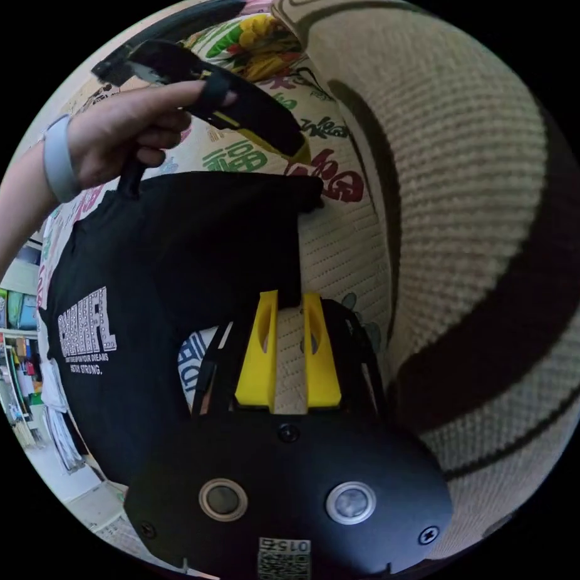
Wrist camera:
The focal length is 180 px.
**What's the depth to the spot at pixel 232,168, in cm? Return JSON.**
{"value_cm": 23.0}

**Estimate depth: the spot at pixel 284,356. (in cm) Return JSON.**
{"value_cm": 18.1}

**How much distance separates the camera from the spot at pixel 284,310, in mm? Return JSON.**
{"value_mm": 197}

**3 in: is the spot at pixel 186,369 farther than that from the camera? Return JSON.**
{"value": true}

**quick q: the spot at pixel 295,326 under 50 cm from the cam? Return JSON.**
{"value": true}

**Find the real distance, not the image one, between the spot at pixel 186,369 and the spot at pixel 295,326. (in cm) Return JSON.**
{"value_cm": 15.2}

